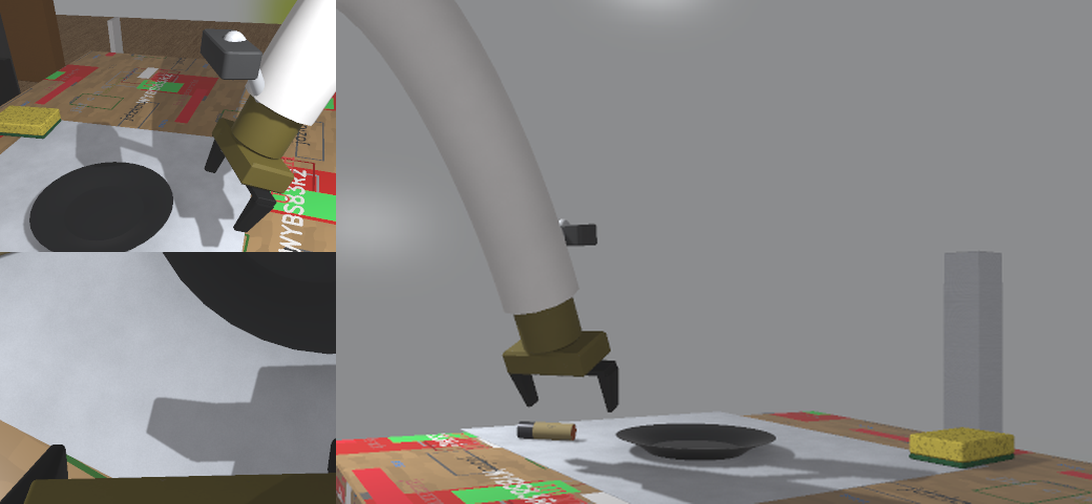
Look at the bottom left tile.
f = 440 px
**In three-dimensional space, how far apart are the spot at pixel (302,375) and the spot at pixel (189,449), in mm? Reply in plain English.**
Taking depth into account, the spot at pixel (302,375) and the spot at pixel (189,449) are 70mm apart.

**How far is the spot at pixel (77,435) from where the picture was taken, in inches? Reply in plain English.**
Seen from the camera, the spot at pixel (77,435) lies at a depth of 8.8in.

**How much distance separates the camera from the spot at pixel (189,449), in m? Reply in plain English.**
The spot at pixel (189,449) appears at a camera distance of 0.227m.

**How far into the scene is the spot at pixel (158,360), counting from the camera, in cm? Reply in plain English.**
Looking through the camera, the spot at pixel (158,360) is about 23.1cm away.

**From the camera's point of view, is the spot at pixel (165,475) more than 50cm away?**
nope

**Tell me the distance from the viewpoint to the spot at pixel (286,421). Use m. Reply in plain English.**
From the viewpoint of this photo, the spot at pixel (286,421) is 0.233m away.

